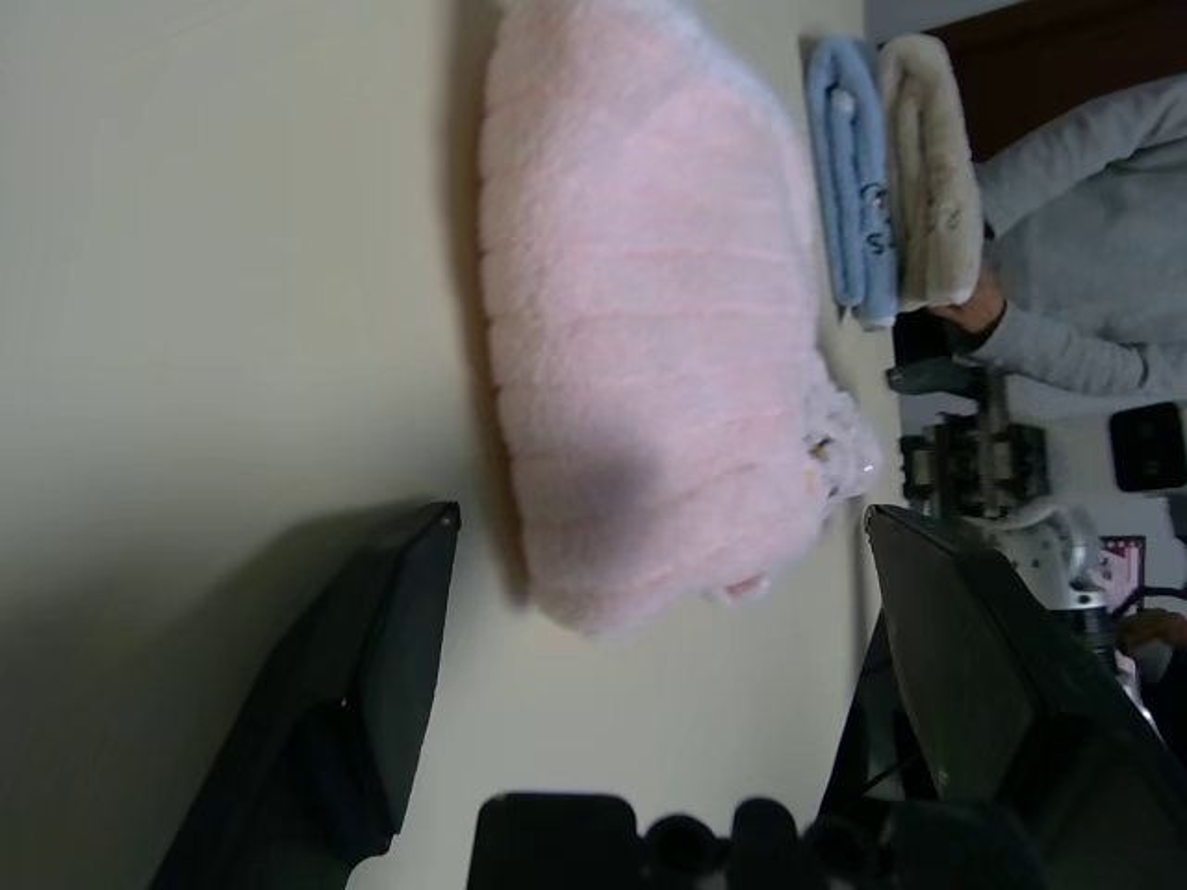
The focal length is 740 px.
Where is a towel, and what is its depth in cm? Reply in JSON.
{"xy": [846, 110], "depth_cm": 43.1}
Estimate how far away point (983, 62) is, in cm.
176.2
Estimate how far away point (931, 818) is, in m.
0.062
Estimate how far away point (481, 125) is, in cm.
14.4
